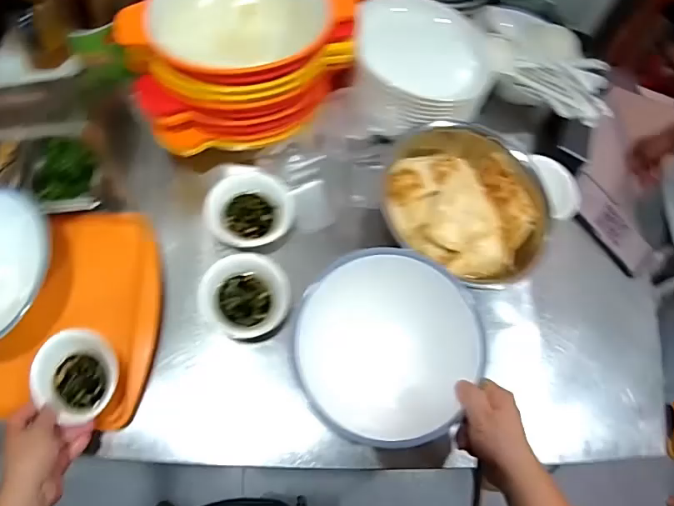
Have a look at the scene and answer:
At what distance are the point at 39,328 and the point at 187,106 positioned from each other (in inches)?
12.53

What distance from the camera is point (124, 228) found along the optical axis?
1.878 ft

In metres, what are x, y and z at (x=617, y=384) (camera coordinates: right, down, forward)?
(0.392, 0.162, 0.617)

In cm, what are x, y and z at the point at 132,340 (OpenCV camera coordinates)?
(-22.5, 9.2, 52.7)

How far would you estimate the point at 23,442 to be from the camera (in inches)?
15.33

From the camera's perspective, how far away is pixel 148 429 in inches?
69.01

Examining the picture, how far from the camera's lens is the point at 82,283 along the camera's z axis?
1.822 ft

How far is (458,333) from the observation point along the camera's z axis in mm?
507

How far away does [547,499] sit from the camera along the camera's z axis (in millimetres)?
387

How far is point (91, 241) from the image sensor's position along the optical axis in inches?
22.40

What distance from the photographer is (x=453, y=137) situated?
680 millimetres

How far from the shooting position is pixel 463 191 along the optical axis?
1.927 ft

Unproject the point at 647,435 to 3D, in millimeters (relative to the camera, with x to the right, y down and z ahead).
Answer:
(435, 225, 579)
